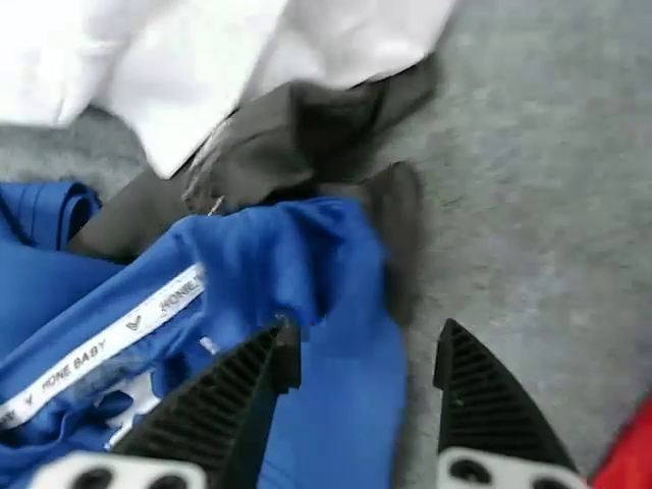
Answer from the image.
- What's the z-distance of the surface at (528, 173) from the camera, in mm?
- about 195 mm
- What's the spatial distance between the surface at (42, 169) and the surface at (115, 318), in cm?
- about 8.7 cm
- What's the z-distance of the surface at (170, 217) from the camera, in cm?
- about 19.6 cm
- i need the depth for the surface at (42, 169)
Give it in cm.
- about 20.9 cm
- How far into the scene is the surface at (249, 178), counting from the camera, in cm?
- about 18.4 cm
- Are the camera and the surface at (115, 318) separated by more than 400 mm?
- no
